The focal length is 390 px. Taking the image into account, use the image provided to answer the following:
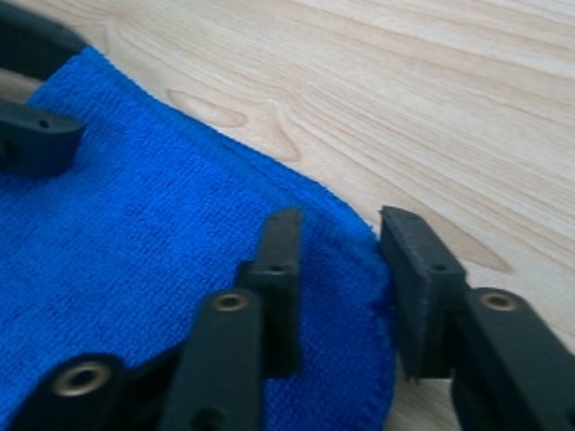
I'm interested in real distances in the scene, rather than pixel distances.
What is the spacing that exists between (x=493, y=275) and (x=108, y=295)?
10.2 cm

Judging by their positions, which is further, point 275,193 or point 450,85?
point 450,85

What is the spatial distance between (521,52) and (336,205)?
0.098m

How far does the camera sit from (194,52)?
0.159 metres

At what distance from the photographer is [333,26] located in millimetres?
155

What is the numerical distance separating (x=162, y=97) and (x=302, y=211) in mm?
85

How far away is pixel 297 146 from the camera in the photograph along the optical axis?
5.23 inches

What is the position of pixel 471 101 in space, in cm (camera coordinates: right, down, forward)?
(6.4, -3.9, 13.1)

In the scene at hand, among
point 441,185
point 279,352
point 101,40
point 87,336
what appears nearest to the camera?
point 279,352

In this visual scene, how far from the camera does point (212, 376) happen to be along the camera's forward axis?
0.052 meters

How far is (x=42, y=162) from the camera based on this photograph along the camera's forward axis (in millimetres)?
106

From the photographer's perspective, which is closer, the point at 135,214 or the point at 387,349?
the point at 387,349

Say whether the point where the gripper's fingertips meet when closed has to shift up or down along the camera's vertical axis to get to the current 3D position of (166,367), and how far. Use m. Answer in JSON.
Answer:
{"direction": "down", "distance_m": 0.018}

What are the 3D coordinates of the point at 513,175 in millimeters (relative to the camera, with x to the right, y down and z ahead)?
(70, -13, 117)

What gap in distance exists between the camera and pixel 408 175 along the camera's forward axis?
122 mm

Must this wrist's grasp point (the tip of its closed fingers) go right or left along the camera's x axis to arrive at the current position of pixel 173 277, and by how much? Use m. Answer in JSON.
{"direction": "left", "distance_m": 0.043}

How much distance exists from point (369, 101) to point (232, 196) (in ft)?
0.210

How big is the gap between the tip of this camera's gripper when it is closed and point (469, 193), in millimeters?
44

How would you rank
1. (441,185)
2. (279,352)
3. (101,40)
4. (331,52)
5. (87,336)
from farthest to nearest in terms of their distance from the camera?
1. (101,40)
2. (331,52)
3. (441,185)
4. (87,336)
5. (279,352)

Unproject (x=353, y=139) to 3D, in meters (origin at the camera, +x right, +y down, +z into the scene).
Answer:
(0.022, -0.026, 0.131)

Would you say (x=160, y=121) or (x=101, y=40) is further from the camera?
(x=101, y=40)

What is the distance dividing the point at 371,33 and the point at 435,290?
4.67 inches

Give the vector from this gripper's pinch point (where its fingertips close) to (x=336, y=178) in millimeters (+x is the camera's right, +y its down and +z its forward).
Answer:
(1, -18, 14)

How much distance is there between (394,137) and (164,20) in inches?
4.47

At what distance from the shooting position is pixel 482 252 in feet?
0.357

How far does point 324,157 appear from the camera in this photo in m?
0.130

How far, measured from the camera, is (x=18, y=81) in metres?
0.165
